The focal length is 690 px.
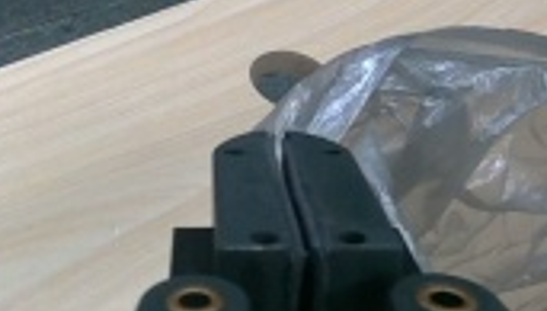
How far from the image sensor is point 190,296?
0.073m

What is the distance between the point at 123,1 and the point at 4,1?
0.237 metres

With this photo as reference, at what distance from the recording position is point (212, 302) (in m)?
0.072

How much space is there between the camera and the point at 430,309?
0.234 ft

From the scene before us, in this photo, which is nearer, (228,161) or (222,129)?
(228,161)

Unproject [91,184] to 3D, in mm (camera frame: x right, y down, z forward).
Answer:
(-85, 13, 317)

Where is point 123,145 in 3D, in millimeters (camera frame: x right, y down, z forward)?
(-74, -5, 338)

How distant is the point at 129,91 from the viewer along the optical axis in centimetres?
36.3

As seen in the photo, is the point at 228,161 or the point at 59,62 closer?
the point at 228,161

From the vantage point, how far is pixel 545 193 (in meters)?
0.149

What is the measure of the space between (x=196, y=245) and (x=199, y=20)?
0.337 meters

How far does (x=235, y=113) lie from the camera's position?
0.370m

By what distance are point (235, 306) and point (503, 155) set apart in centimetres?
9.5

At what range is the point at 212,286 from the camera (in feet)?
0.241

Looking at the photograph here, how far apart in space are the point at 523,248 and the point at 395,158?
1.28 inches

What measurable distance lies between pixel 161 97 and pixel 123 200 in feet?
0.236

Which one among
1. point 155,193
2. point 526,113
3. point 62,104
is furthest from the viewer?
point 62,104

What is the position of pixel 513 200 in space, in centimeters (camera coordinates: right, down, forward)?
(5.0, 0.9, 14.9)

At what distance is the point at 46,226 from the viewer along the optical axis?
0.975 feet

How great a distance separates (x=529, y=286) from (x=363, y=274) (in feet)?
0.293

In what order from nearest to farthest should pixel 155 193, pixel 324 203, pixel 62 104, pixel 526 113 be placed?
pixel 324 203 → pixel 526 113 → pixel 155 193 → pixel 62 104

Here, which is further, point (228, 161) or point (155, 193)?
point (155, 193)

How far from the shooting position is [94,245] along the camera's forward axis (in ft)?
0.973
